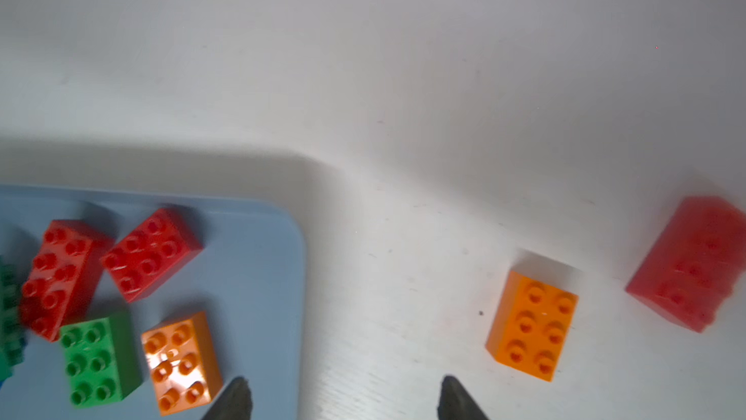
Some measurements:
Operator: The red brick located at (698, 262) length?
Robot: about 67 mm
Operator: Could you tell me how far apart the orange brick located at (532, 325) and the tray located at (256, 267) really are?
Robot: about 165 mm
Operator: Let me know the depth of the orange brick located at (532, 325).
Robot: about 187 mm
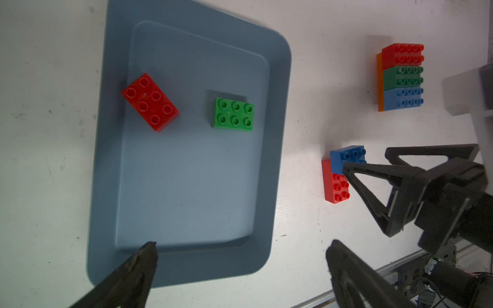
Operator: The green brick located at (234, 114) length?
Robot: about 50 mm
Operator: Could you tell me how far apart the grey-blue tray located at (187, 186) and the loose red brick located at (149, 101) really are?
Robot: about 100 mm
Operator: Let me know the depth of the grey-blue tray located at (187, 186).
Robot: about 216 mm
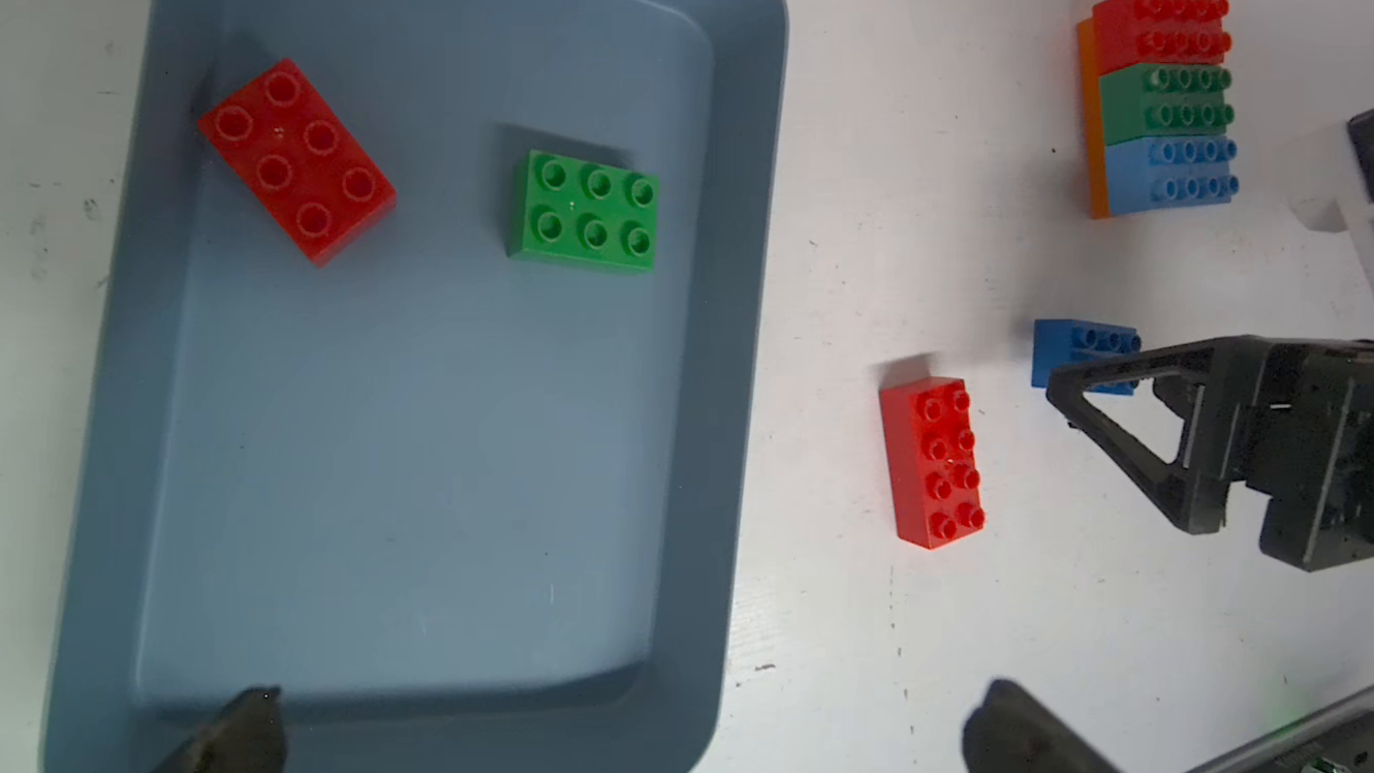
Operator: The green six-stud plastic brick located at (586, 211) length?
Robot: about 51 mm
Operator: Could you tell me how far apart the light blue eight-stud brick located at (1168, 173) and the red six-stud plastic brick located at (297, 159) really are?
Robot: about 372 mm
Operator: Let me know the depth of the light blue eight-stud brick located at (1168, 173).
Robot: about 326 mm
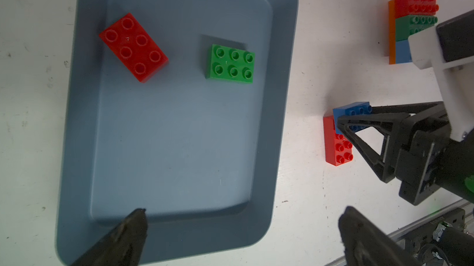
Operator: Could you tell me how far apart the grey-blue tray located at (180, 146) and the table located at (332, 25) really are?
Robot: about 252 mm
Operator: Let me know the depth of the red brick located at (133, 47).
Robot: about 171 mm
